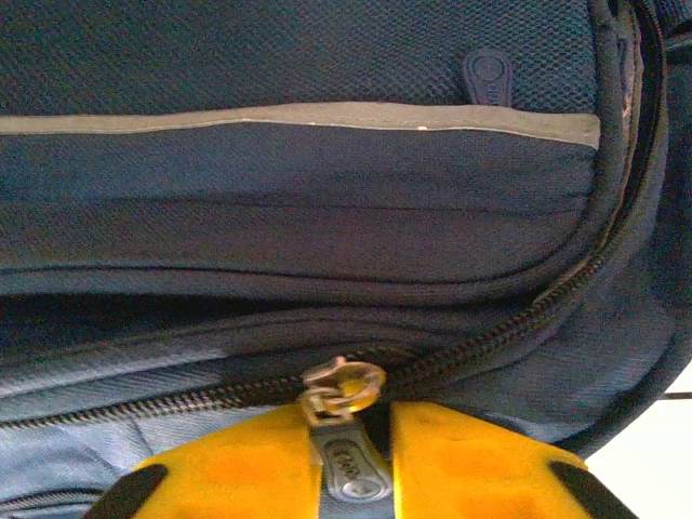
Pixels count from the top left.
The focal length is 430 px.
[INFO] camera-to-surface at (442, 266) distance: 9.3 cm
[INFO] the surface at (275, 336) z-depth: 8.5 cm
[INFO] distance the surface at (295, 128) to the surface at (323, 433): 6.3 cm
[INFO] the surface at (295, 128) distance from viewpoint: 9.2 cm
[INFO] the surface at (344, 238) to the surface at (442, 266) straight line: 2.2 cm
